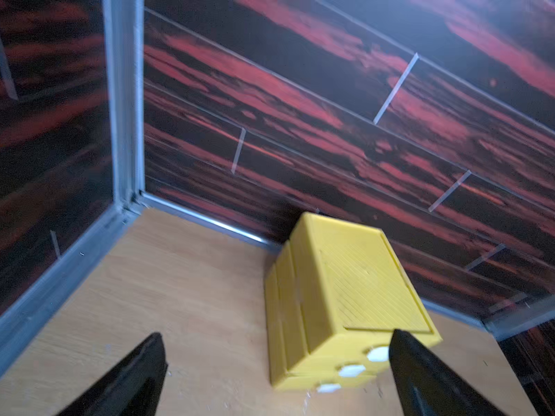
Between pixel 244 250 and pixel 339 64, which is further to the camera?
pixel 244 250

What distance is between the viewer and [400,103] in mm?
405

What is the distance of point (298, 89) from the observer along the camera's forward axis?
41.0 cm

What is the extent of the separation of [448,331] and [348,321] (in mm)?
593

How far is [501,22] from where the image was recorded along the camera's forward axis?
0.33m

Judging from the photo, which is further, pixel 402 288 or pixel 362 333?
pixel 402 288

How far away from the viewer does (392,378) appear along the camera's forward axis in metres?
0.08

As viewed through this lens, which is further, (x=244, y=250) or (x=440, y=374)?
(x=244, y=250)

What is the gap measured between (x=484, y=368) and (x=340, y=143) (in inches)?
27.63

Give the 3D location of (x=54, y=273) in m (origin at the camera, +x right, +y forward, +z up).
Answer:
(-0.416, 0.427, -0.114)

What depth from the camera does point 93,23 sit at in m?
0.33

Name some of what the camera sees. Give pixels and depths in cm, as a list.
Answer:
- chest [348,288]: 33.2 cm

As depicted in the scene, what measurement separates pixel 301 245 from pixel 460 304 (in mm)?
645

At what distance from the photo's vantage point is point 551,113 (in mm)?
389

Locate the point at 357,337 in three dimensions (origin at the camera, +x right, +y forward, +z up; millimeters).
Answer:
(99, 289, -150)

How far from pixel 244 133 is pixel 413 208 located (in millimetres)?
399

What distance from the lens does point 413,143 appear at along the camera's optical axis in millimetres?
440

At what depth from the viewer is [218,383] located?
38.4 cm
